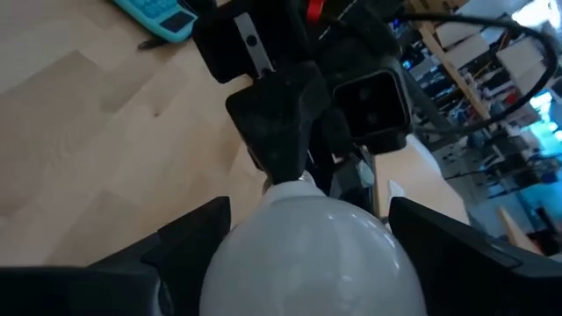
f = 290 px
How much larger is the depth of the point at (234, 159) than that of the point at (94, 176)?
~6.2 inches
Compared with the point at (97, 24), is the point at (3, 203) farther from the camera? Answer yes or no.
no
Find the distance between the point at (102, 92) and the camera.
~14.2 inches
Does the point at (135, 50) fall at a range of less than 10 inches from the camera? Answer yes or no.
no
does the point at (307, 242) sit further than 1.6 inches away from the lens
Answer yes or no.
yes
